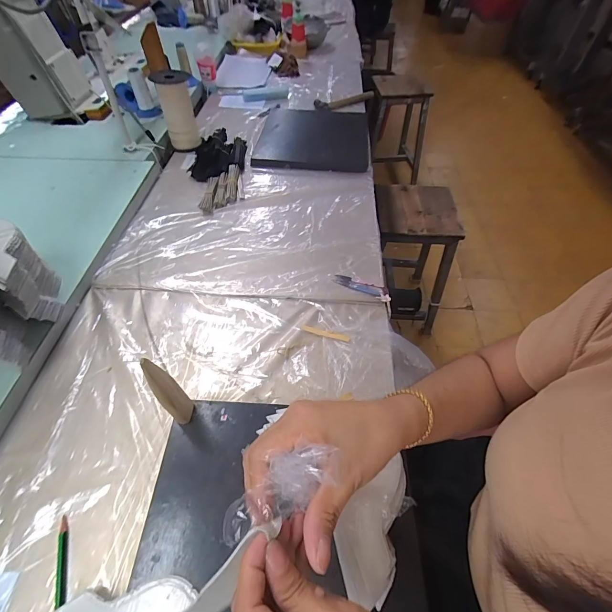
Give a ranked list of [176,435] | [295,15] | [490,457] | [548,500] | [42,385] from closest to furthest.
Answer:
1. [548,500]
2. [490,457]
3. [176,435]
4. [42,385]
5. [295,15]

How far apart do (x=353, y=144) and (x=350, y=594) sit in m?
0.908

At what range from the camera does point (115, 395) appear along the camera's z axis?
46.6 centimetres

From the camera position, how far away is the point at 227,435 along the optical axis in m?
0.420

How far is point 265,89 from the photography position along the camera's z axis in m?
1.109

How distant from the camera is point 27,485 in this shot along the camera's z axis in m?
0.393

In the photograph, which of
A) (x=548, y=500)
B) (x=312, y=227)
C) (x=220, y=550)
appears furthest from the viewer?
(x=312, y=227)

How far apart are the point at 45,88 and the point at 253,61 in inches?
30.41

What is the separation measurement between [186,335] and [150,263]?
0.611 feet

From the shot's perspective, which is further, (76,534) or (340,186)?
(340,186)

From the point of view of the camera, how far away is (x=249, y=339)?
52.9 cm

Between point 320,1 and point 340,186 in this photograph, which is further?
point 320,1

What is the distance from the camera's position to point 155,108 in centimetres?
94.3

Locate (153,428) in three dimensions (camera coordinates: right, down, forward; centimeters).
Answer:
(-20.6, 16.5, 44.2)

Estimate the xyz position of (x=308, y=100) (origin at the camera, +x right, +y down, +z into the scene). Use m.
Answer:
(0.007, -0.672, 1.071)

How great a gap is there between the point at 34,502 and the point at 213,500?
0.213m

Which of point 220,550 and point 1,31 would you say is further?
point 1,31

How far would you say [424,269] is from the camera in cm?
148.9

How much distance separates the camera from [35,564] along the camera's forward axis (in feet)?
1.162

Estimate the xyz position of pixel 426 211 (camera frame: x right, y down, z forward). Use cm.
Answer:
(39.5, -30.9, 107.7)

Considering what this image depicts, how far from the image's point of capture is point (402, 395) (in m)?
0.281

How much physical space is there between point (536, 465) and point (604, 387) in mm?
76

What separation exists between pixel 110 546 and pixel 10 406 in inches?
9.34
